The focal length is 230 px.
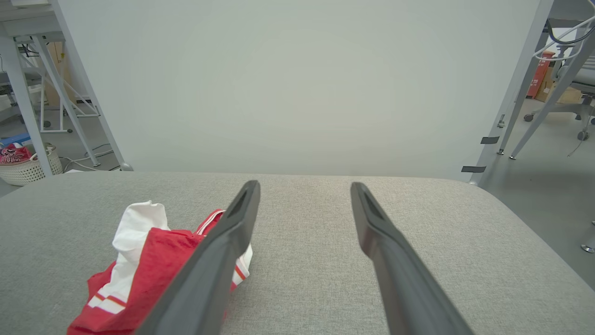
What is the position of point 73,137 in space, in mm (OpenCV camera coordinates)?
(-1804, -238, 1763)

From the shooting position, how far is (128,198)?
0.422 metres

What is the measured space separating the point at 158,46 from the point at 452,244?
30.72 inches

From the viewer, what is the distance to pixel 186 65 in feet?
2.000

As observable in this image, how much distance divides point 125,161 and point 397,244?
3.260 ft

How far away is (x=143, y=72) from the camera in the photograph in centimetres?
63.5

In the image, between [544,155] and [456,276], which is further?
[544,155]

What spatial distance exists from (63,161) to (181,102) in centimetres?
133.2

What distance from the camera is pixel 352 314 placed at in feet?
0.785

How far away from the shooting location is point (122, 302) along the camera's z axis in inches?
7.63

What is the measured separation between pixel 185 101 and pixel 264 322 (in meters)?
0.630

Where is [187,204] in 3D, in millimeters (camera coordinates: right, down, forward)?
(-195, 67, 404)

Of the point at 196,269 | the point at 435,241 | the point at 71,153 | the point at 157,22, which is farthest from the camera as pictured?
the point at 71,153

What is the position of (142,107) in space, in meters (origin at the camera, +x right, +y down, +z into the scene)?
(-0.476, -0.183, 0.692)

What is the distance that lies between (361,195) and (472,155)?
0.724 m

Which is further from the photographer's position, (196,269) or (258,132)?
(258,132)

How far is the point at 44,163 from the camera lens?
3.298ft

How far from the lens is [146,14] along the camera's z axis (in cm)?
55.5

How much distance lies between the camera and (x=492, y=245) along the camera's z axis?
12.71 inches

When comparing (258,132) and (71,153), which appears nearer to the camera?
(258,132)

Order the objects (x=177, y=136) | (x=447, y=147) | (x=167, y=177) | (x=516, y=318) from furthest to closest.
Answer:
(x=177, y=136)
(x=447, y=147)
(x=167, y=177)
(x=516, y=318)

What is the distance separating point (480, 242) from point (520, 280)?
0.215 feet

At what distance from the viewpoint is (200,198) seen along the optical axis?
1.368 ft
